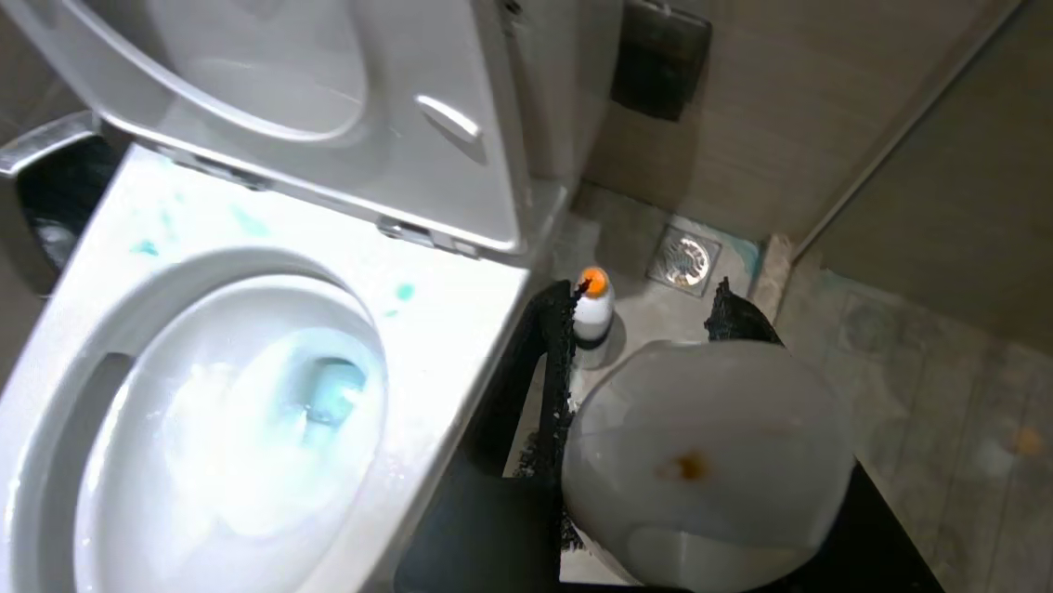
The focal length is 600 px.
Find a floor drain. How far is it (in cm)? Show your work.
Location: (685, 257)
Edges: (655, 251), (711, 271)
Size in the image = √((711 - 655)² + (271 - 251)²) = 59 px
Physical size ≈ 9.8 cm
Distance from the camera = focal length × physical size / size in the image = 600 × 9.8 / 59 = 99.7 cm
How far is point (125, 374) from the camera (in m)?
0.577
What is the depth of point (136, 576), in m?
0.556
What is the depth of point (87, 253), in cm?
54.2
